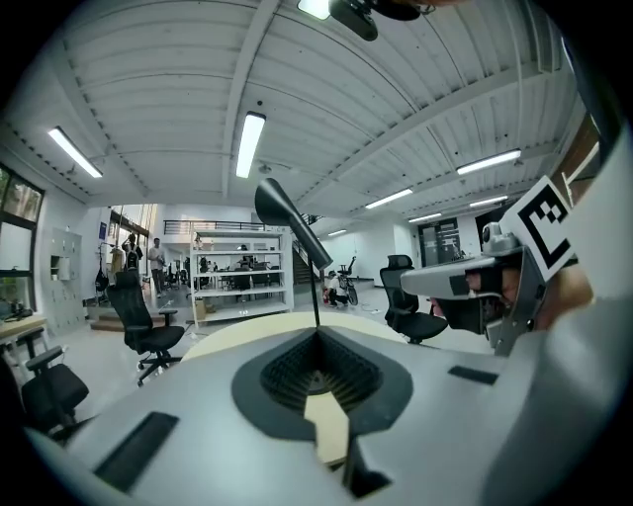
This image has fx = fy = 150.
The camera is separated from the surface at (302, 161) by 2.41 metres.
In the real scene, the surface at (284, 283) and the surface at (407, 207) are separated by 4.74 metres, point to point.
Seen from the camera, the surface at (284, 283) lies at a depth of 3.55 metres.
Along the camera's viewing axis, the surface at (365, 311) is 3.17 metres out.
